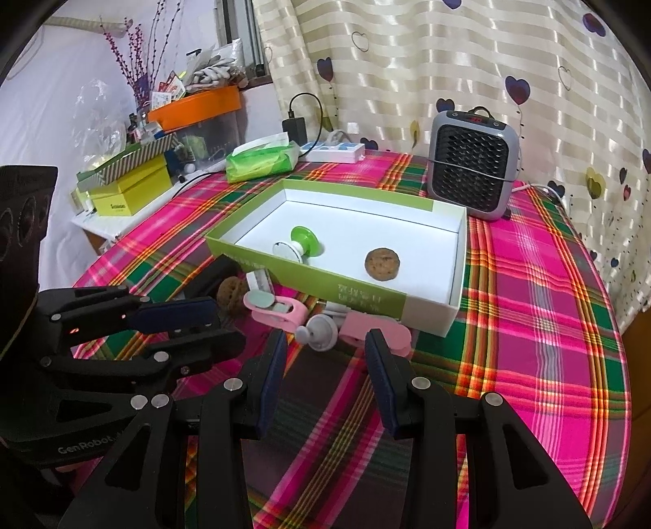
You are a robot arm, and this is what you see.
Q: Of pixel 195,132 and pixel 363,433, which has the smaller depth?
A: pixel 363,433
Q: Of pixel 515,256 and pixel 531,335, which has the smaller depth?
A: pixel 531,335
Q: Of pixel 296,464 and pixel 323,157, which has the smaller depth?
A: pixel 296,464
Q: Estimate the camera's range to pixel 362,479. No need to be exact. Say it as you would aloud.
A: ten centimetres
Q: If you measured straight from pixel 363,433 to pixel 323,157 with a ruler, what would you get? No need to be exact. Say it as you would aloud.
A: forty-seven centimetres
